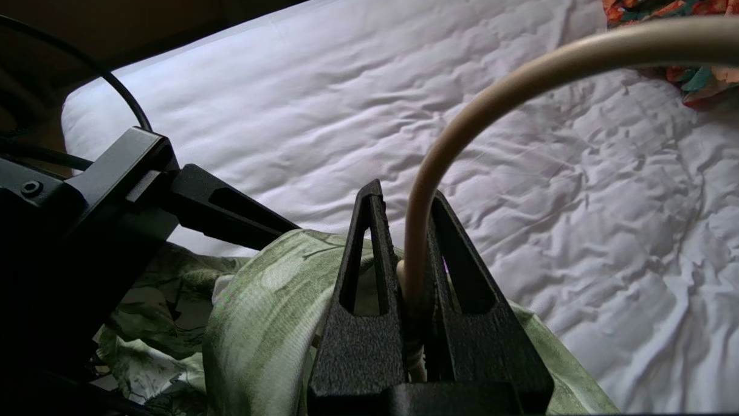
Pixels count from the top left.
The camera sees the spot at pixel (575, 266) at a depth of 54.4 cm.
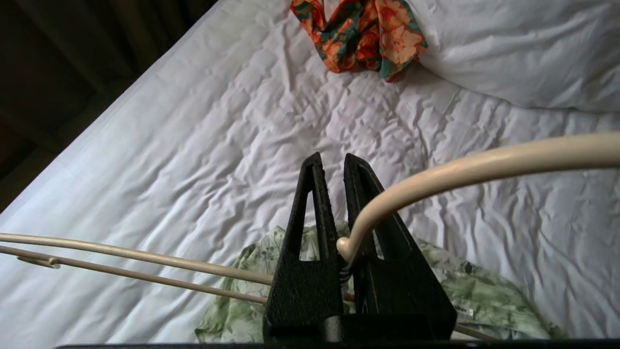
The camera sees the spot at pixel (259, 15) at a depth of 83.6 cm.
